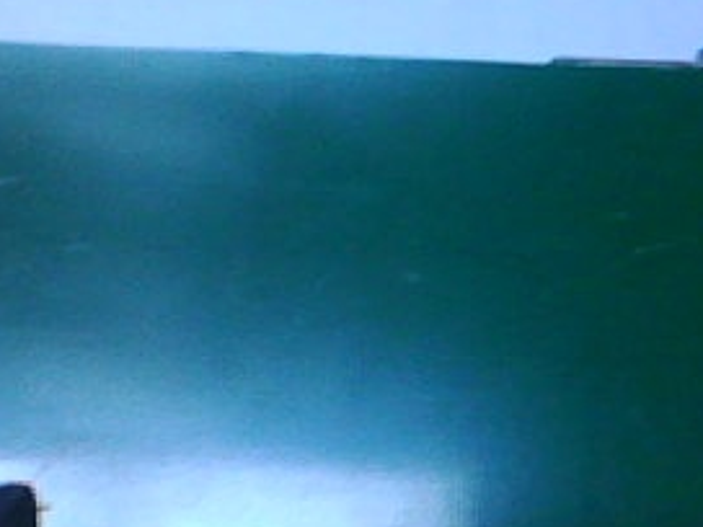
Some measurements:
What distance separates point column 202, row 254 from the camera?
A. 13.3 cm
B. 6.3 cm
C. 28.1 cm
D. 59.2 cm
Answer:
C. 28.1 cm
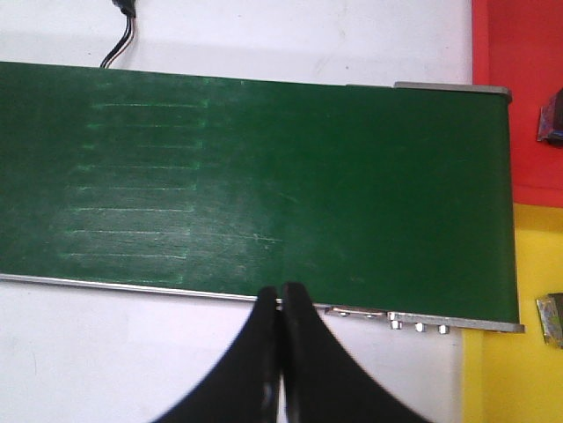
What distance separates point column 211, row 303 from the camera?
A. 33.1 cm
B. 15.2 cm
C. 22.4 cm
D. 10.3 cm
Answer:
A. 33.1 cm
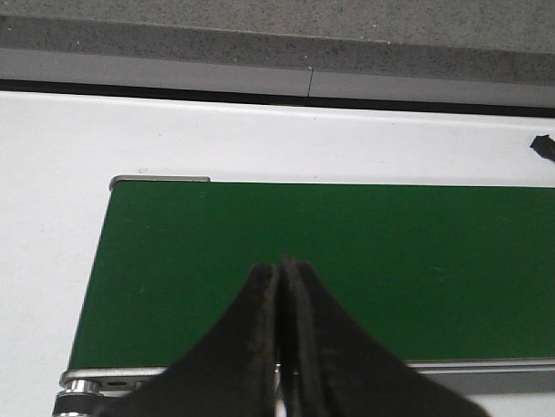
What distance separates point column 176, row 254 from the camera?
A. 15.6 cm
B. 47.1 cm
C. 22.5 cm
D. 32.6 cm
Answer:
D. 32.6 cm
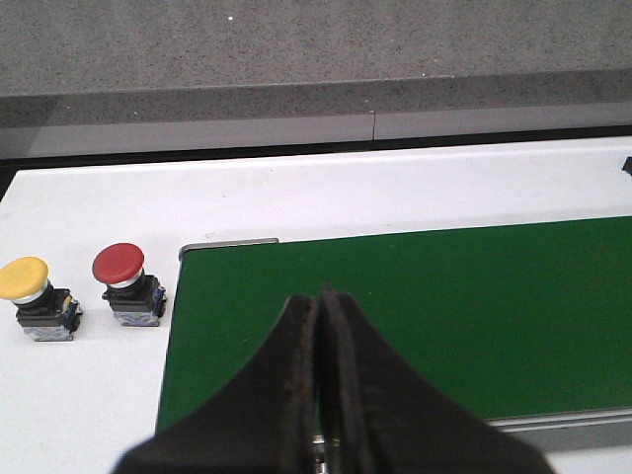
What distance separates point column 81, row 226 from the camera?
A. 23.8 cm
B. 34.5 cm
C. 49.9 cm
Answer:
C. 49.9 cm
